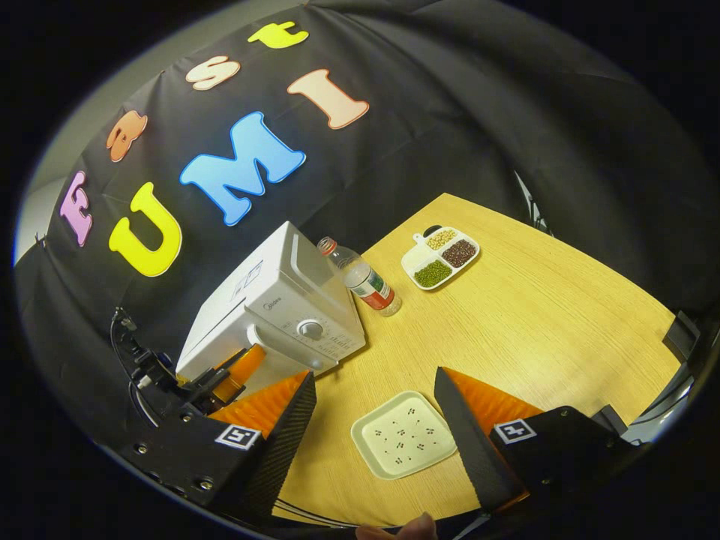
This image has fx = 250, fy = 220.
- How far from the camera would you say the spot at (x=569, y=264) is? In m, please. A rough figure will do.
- Around 0.27 m.
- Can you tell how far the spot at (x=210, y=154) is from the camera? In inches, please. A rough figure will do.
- Around 21 in.
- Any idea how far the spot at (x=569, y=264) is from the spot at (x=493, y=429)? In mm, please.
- Around 355 mm.
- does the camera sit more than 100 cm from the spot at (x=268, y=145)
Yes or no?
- No.
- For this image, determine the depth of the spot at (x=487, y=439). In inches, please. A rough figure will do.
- Around 2 in.
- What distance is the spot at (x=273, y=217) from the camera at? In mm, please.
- Around 671 mm.
